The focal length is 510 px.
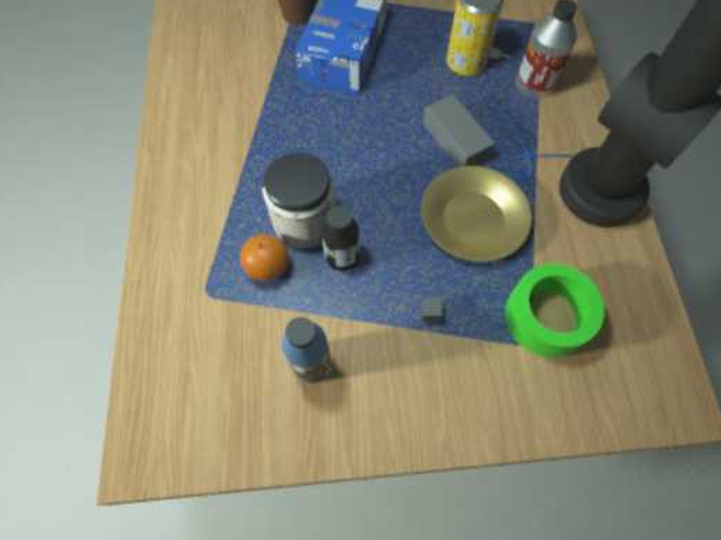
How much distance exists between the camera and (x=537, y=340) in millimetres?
605

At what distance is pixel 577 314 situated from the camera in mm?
656

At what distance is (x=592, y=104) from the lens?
0.816 m

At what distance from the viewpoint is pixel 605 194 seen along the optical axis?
691mm

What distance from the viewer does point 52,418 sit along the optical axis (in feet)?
4.300

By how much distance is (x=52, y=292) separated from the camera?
57.31 inches

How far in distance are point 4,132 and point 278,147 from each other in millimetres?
1371

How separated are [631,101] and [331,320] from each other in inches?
17.21

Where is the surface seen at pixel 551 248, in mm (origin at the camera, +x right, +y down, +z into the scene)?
(269, -30, 706)

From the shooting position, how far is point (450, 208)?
0.730m

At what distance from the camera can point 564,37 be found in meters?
0.723

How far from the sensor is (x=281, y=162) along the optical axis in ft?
2.103

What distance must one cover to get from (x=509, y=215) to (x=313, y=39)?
398 millimetres

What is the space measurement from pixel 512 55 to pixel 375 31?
23.5 centimetres

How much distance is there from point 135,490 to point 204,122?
1.705 feet

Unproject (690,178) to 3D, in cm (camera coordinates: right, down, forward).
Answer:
(106.5, -29.4, 160.7)

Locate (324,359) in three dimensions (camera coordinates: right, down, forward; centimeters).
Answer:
(-3.9, 10.0, 57.3)

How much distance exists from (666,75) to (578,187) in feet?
0.669
